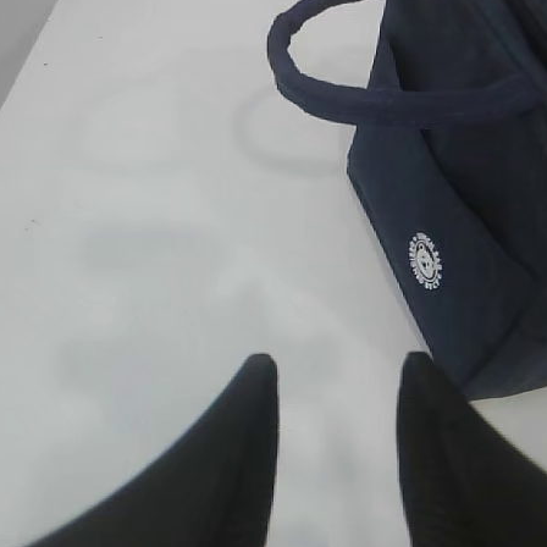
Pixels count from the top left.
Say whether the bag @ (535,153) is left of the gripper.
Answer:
No
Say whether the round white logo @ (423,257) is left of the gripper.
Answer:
No
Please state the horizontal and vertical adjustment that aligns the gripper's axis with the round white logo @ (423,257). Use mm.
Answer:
Move the gripper 54 mm to the right and 67 mm down.
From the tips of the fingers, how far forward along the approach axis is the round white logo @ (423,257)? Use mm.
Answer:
Roughly 230 mm ahead of the tips.
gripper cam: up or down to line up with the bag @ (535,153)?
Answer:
Camera frame says up.
